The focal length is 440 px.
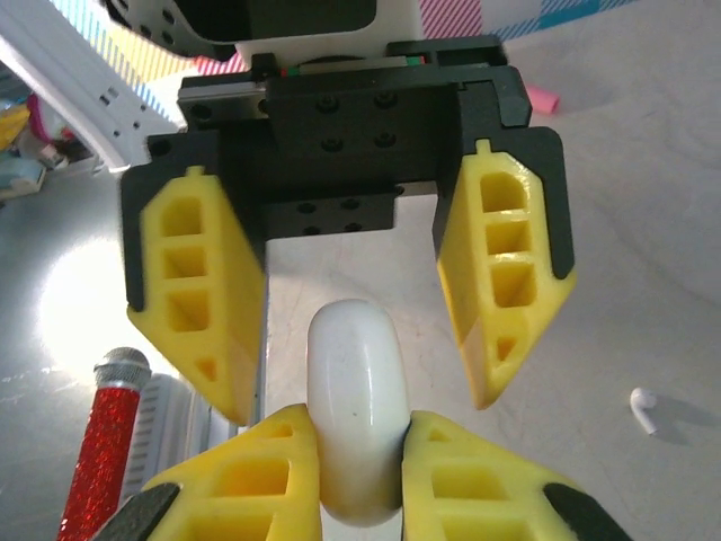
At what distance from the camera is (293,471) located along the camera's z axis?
0.067 meters

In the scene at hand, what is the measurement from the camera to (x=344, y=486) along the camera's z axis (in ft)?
0.257

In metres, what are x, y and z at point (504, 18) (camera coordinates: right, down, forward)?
(0.224, -0.381, 0.660)

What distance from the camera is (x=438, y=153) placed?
0.140 meters

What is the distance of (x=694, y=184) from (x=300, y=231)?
0.432 metres

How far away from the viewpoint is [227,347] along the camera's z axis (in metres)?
0.106

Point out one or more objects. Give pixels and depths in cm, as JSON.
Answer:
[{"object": "case", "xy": [353, 382], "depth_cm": 8.1}, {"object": "earbud", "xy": [642, 411], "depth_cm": 31.9}]

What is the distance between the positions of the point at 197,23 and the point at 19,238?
75.7 centimetres

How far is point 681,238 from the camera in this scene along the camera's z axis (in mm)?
390

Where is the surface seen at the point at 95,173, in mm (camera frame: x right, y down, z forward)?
(-427, -163, 721)

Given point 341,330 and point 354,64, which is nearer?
point 341,330

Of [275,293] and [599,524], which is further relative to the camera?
[275,293]

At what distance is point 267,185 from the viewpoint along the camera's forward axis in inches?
5.76

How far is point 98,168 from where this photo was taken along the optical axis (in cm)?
72.8

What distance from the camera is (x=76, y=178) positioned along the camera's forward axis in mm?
729

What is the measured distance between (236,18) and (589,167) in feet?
1.513

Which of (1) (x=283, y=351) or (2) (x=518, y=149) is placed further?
(1) (x=283, y=351)

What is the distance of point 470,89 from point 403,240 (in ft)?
1.159
